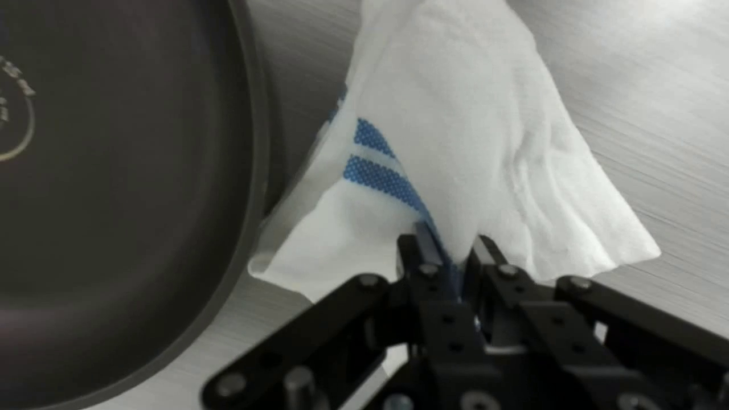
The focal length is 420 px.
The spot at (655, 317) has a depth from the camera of 108 millimetres.
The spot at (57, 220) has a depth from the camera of 244 millimetres.
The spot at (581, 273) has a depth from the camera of 176 millimetres.
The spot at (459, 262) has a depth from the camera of 152 millimetres.
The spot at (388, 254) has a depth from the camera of 178 millimetres.
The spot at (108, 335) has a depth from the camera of 243 millimetres.
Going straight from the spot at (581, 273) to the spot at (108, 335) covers 254 millimetres.
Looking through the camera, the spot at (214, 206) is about 236 millimetres away.
